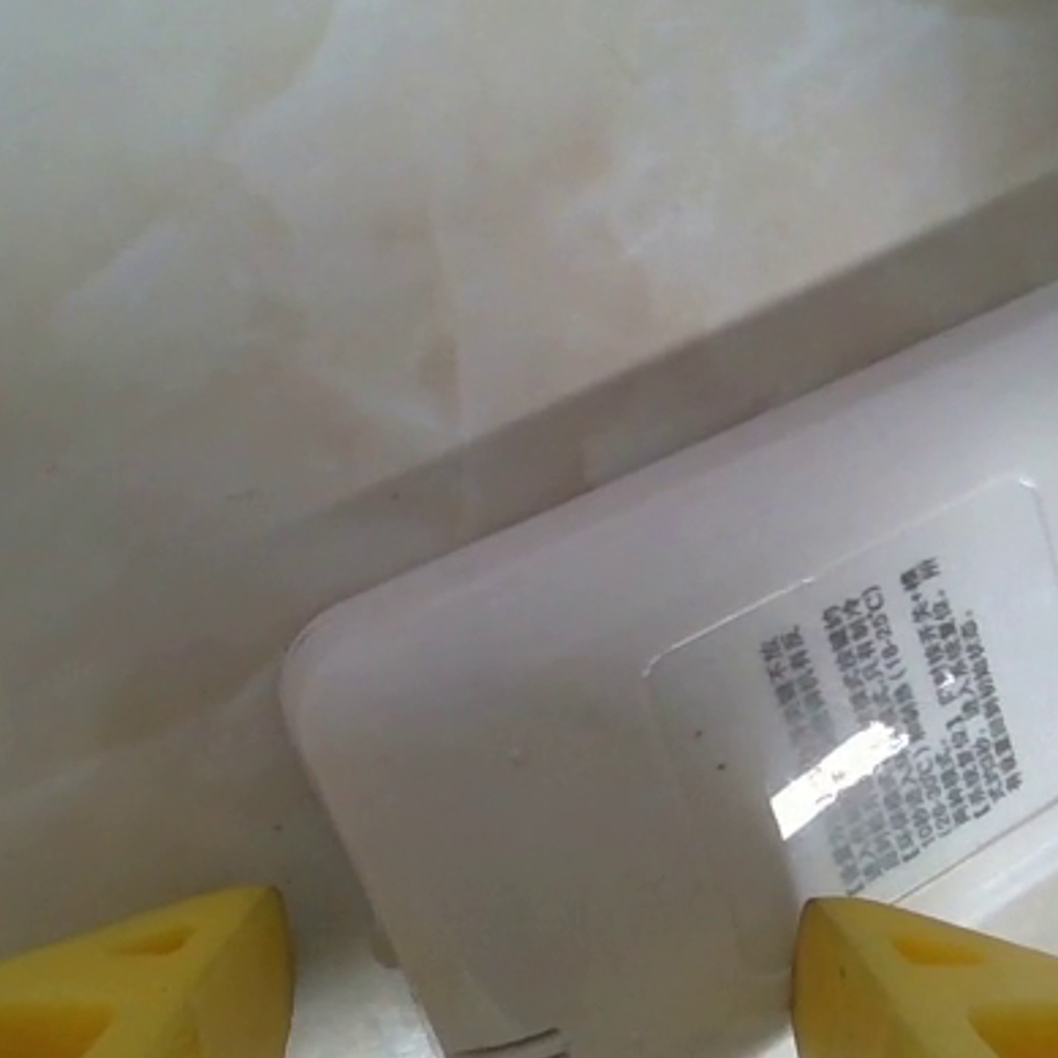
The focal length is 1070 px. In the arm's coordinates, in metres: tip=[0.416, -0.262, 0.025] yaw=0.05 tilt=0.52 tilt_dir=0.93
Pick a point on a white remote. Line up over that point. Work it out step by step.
White remote: at (771, 711)
Spot straight below the gripper: (543, 946)
Error right in the picture ≈ 0.016 m
Error up in the picture ≈ 0.022 m
Picture right, in the arm's axes = (cos(yaw), sin(yaw)) = (cos(0.05), sin(0.05)) = (0.999, 0.050)
Picture up, in the arm's axes = (-sin(yaw), cos(yaw)) = (-0.050, 0.999)
Move = error right × picture right + error up × picture up = 0.016 × (0.999, 0.050) + 0.022 × (-0.050, 0.999) = (0.015, 0.023) m
New position = tip + move = (0.416, -0.262) + (0.015, 0.023) = (0.431, -0.239) m
Length of the move = √(0.015² + 0.023²) = 0.027 m
Already lined up (within 0.02 m)? 0.027 ≥ 0.02, so no
